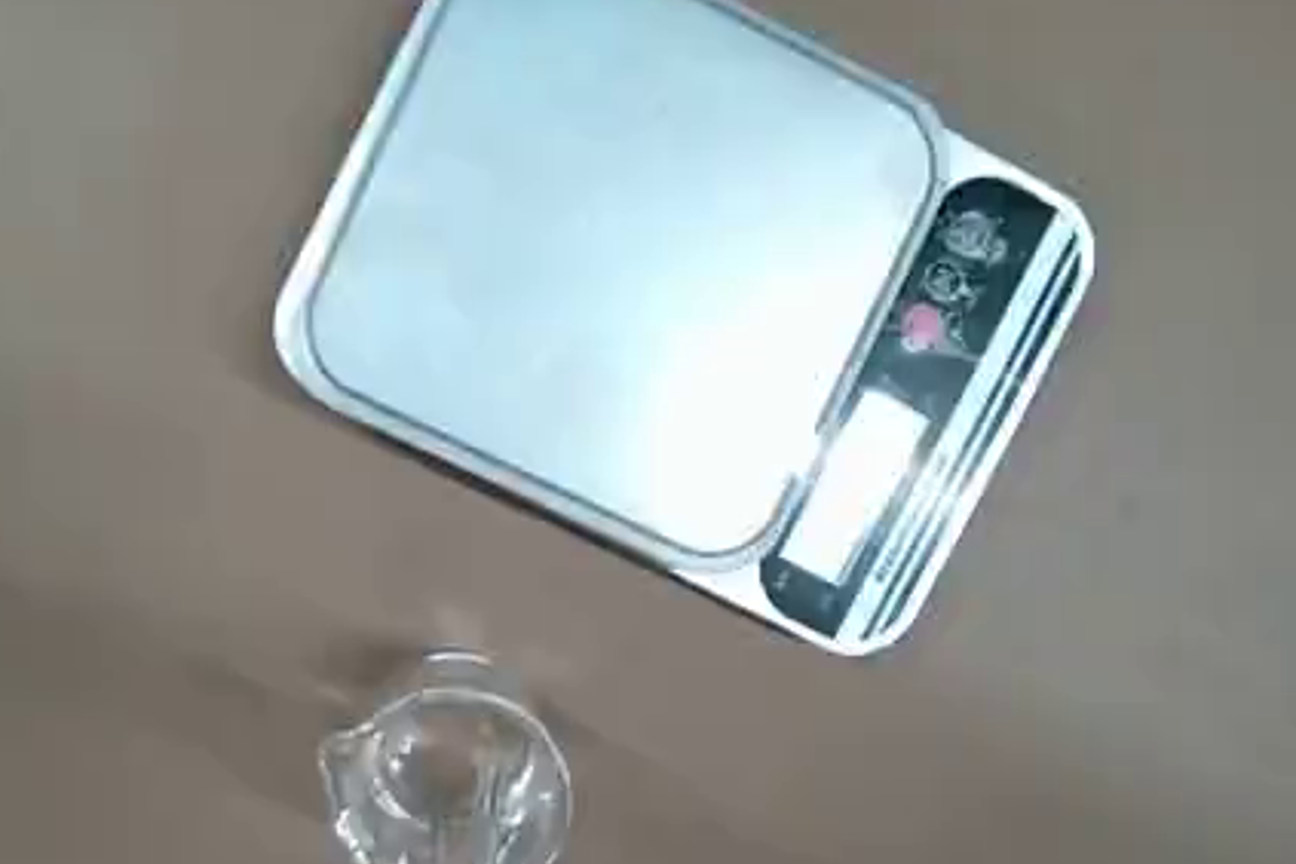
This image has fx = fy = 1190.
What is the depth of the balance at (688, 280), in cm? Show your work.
True size ≈ 20.1 cm
Endpoints: (367, 120), (1005, 439)
Apparent size = √((1005 - 367)² + (439 - 120)²) = 713 px
Distance from the camera = focal length · true size / apparent size = 1190 · 20.1 / 713 = 33.5 cm
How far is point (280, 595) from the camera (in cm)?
35.9
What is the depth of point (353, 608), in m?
0.361
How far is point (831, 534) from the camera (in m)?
0.345
